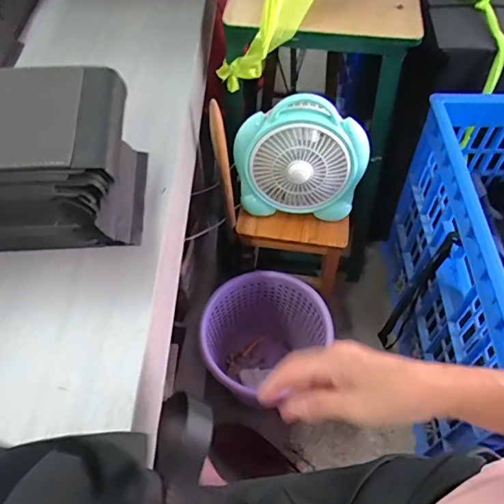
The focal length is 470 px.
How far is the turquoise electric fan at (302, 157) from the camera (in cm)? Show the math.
Endpoints: (233, 156), (370, 156)
Actual span ≈ 26.1 cm
Span in the image = 370 - 233 = 137 px
Depth = focal length × actual span / span in the image = 470 × 26.1 / 137 = 89.5 cm
